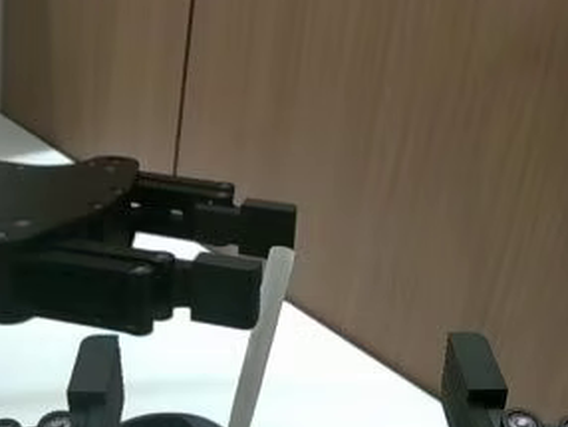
Can you tell me whether the point at (64, 296) or the point at (193, 336) is closer to the camera?
A) the point at (64, 296) B) the point at (193, 336)

A) the point at (64, 296)

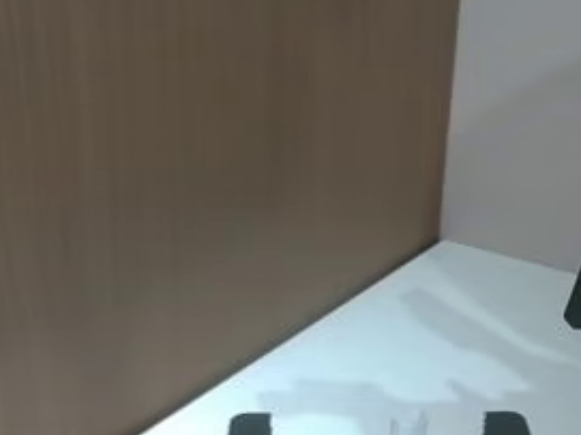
Can you tell me whether the point at (217, 86) or the point at (7, 380) is closer to the camera?
A) the point at (217, 86) B) the point at (7, 380)

B) the point at (7, 380)

